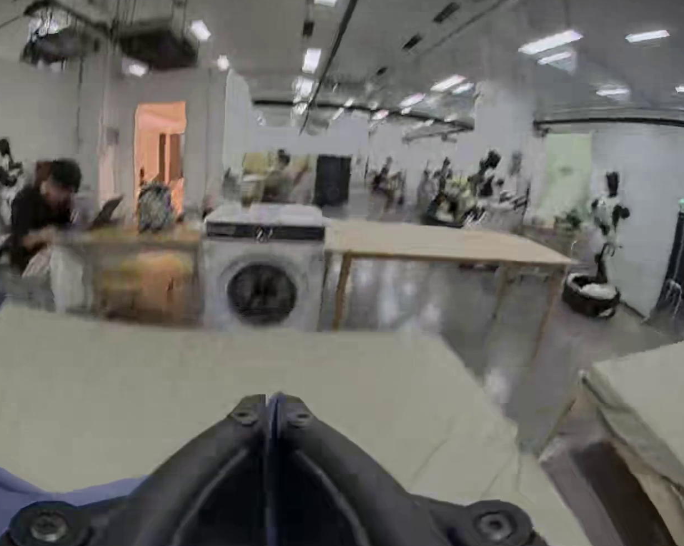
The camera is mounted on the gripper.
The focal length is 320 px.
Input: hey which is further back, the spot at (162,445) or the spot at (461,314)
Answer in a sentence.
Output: The spot at (461,314) is the more distant one.
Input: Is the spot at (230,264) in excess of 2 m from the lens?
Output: no
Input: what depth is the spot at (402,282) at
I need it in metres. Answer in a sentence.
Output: The spot at (402,282) sits about 3.60 m away.
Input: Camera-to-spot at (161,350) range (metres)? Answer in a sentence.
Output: I'd say 0.82 m.
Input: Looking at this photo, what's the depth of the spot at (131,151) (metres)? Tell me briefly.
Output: 5.20 m.
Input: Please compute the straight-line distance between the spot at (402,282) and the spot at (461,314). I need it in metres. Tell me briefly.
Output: Just about 0.93 m.
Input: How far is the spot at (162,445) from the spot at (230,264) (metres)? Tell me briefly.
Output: Estimated: 1.03 m.
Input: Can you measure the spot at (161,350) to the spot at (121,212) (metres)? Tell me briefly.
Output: About 1.43 m apart.
